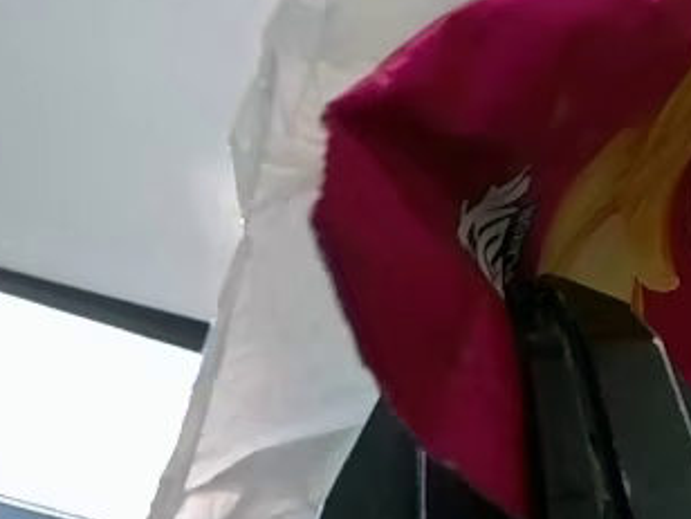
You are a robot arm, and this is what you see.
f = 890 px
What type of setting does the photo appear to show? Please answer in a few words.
An indoor space
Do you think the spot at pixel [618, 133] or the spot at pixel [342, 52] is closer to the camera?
spot at pixel [618, 133]
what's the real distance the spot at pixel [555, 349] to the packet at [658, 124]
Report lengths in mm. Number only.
35
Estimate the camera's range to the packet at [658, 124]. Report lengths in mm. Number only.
95
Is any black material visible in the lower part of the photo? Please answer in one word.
Yes
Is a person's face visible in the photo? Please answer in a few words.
No, no face is visible.
